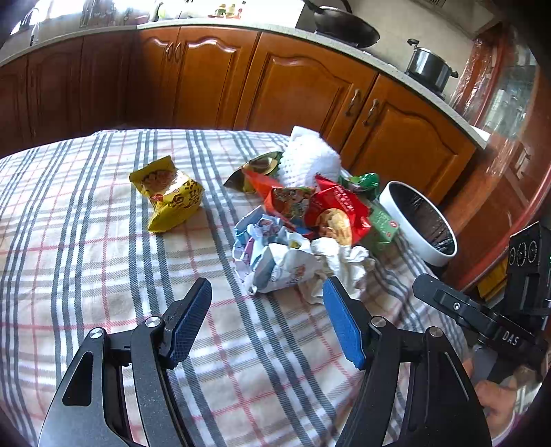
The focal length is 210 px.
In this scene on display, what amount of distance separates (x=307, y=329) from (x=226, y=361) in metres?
0.069

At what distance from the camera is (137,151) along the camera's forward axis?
9.66 inches

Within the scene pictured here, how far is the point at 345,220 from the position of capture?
0.191 metres

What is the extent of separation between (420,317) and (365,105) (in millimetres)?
669

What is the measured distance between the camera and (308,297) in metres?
0.169

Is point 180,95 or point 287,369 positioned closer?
point 287,369

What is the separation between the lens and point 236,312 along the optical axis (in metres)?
0.149

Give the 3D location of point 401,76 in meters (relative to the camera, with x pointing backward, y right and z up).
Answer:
(-0.438, 0.428, 0.469)

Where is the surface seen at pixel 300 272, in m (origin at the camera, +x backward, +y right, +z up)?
(-0.143, 0.024, -0.032)

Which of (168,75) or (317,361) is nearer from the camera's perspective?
(317,361)

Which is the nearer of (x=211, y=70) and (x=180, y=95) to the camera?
(x=211, y=70)

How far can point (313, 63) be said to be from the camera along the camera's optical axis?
563 mm

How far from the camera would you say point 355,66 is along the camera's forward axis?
0.507m

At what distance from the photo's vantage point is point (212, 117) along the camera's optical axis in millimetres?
859

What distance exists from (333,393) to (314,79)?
0.808 meters

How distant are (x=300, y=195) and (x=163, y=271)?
5.34 inches

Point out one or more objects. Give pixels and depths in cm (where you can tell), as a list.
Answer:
- pan [344,27]
- yellow snack bag [169,196]: 16.2 cm
- pot [429,67]
- green box [382,226]: 23.3 cm
- crumpled printed wrapper [271,254]: 14.1 cm
- white-rimmed bin [418,224]: 41.6 cm

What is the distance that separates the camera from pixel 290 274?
0.142m
